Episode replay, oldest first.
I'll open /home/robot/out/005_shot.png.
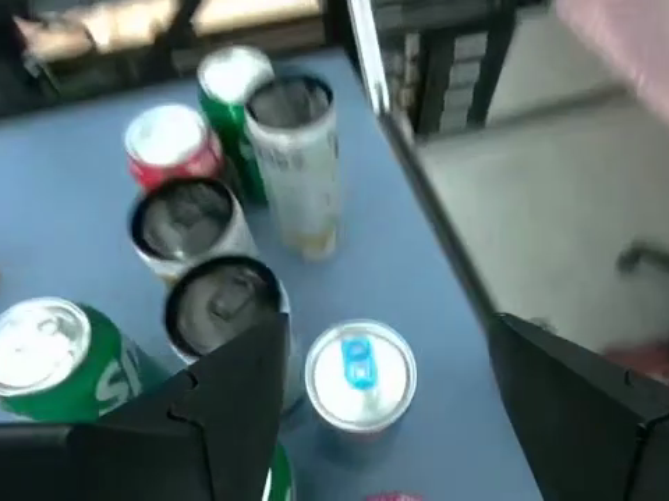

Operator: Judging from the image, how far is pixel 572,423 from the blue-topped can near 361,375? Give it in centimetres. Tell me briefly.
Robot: Approximately 14.4cm.
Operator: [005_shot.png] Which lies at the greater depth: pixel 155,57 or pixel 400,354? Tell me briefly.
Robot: Probably pixel 155,57.
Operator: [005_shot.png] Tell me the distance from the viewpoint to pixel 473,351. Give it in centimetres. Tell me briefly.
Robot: Roughly 34.7cm.
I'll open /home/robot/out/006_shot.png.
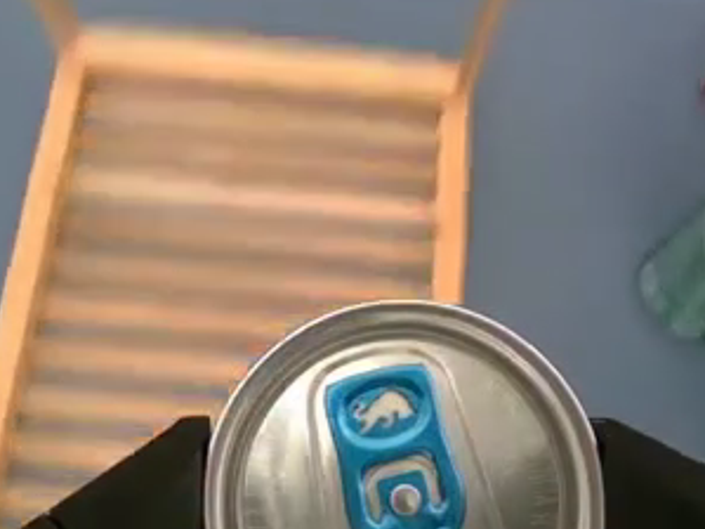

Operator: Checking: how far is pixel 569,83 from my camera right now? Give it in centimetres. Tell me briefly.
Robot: 53.7cm.
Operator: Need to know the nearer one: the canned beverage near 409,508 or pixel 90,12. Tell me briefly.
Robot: That's the canned beverage near 409,508.
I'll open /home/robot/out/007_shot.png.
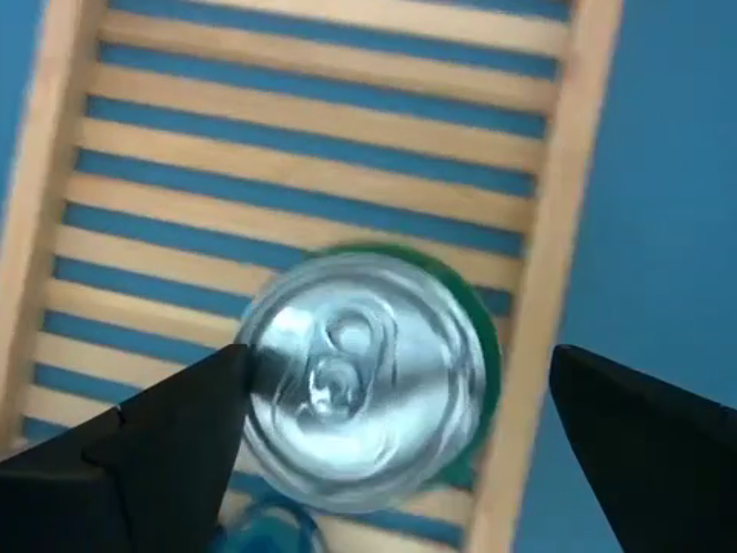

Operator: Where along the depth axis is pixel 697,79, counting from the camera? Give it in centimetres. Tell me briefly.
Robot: Maybe 22.7cm.
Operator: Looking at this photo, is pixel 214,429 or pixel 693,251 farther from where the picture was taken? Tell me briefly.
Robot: I'd go with pixel 693,251.
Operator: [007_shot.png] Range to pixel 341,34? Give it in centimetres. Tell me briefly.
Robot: Roughly 23.5cm from the viewpoint.
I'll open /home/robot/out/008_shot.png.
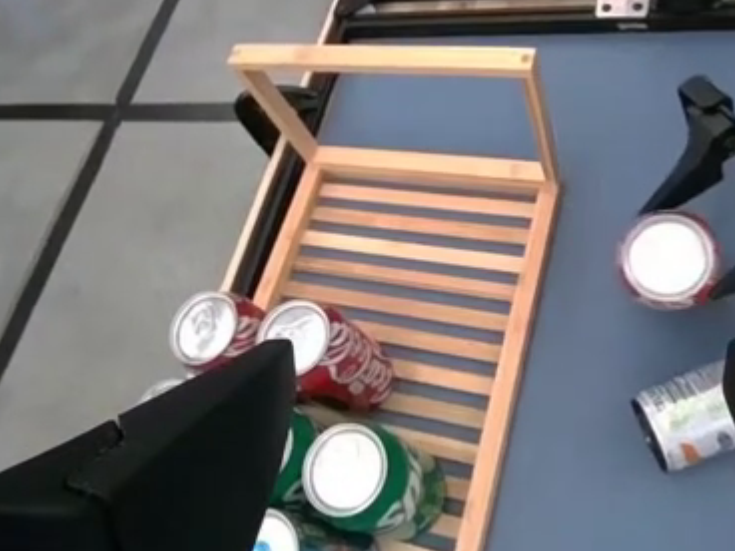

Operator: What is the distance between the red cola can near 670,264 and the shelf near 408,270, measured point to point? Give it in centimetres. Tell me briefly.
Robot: Just about 23.3cm.
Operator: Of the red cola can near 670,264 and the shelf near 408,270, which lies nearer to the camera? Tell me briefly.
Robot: Closer: the red cola can
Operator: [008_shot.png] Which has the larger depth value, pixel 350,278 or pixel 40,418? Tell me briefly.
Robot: My answer is pixel 40,418.
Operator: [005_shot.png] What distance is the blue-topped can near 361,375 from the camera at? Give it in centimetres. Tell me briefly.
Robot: The blue-topped can near 361,375 sits about 21.1cm away.
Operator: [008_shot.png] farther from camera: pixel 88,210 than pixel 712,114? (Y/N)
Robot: Y
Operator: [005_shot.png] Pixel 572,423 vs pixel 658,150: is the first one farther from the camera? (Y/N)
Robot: N
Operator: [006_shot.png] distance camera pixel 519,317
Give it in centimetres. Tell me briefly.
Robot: Maybe 46.1cm.
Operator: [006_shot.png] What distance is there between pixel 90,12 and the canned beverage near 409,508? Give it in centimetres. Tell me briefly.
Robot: They're about 52.3cm apart.
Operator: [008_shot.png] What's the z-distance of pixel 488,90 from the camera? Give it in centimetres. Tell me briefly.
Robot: 64.4cm.
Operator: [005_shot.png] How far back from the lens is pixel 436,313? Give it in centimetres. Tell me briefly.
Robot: Somewhere near 36.6cm.
